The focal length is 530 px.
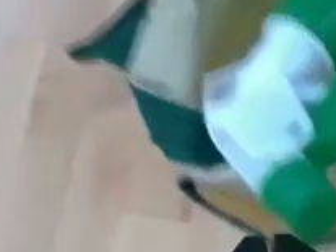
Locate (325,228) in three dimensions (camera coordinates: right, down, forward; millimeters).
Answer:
(35, 23, 114)

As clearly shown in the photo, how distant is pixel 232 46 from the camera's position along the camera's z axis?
163 mm

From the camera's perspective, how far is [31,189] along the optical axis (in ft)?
1.17

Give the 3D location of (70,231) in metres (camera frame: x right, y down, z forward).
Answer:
(-0.060, 0.066, 0.332)

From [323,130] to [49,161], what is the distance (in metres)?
0.26

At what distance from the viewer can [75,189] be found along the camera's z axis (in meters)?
0.34

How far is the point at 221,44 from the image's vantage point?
0.535ft

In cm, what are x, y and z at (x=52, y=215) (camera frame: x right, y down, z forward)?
(-7.3, 5.8, 34.3)

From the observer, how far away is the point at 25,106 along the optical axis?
1.261ft

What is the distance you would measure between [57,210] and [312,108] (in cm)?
24.8

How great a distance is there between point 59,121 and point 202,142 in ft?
0.72

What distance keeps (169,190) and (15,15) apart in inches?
7.91

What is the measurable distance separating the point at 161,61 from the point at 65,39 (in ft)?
0.78

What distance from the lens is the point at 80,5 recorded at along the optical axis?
15.34 inches

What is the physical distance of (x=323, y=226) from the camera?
114 millimetres

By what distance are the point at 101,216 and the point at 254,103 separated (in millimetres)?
216

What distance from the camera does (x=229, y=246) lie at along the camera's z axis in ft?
0.92

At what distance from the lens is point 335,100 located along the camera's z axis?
0.404ft
